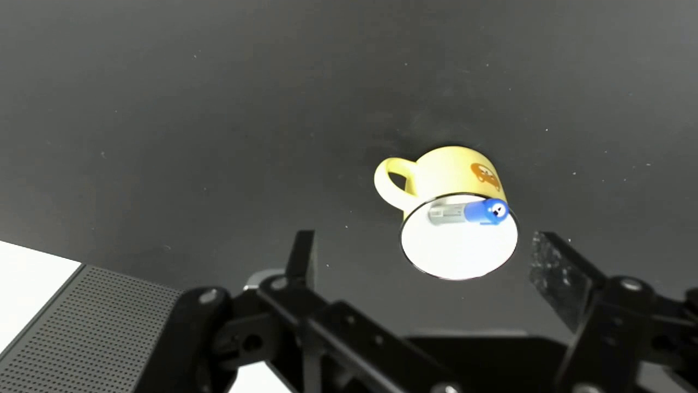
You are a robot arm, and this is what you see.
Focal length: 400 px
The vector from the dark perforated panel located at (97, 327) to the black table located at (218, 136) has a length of 74.1 centimeters.
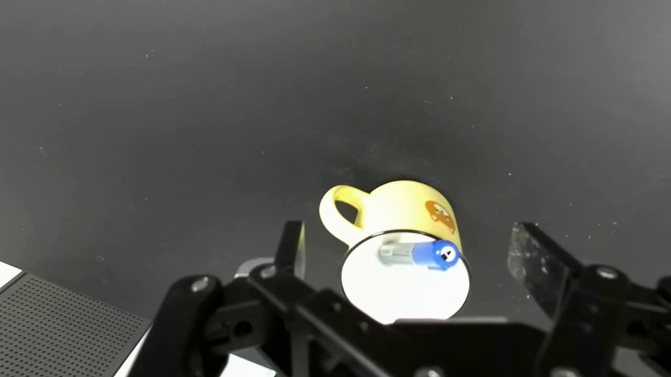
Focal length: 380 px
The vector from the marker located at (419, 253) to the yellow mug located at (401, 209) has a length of 4.8 centimeters.
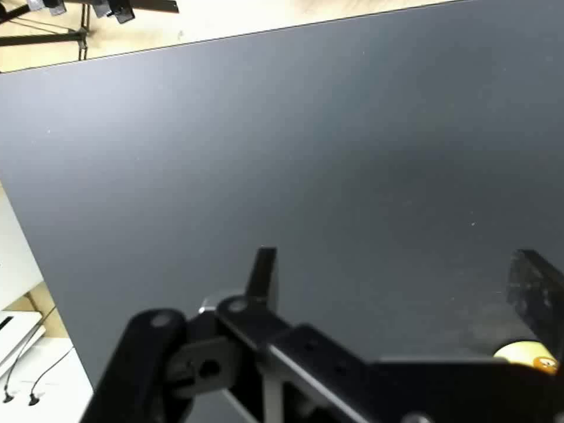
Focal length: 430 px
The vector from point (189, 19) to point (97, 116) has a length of 102.7 centimeters.
